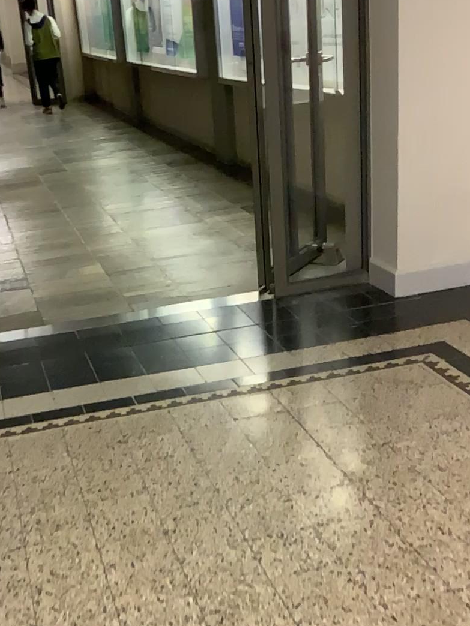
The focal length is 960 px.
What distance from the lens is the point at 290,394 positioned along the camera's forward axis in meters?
3.62

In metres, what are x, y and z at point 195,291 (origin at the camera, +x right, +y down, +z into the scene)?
(-0.20, -0.11, 5.01)

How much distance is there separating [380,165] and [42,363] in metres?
1.82

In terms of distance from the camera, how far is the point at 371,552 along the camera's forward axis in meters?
2.54

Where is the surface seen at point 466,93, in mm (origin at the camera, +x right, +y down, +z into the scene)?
(1030, -979, 4489)

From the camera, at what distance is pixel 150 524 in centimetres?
275

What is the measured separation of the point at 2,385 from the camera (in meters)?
3.97

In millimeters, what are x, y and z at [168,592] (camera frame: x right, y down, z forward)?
(-167, 716, 2399)

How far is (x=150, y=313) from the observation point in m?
4.71

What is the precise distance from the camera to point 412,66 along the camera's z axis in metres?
4.46

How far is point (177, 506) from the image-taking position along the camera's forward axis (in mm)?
2850

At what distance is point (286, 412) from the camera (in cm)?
347

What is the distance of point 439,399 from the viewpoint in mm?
3495
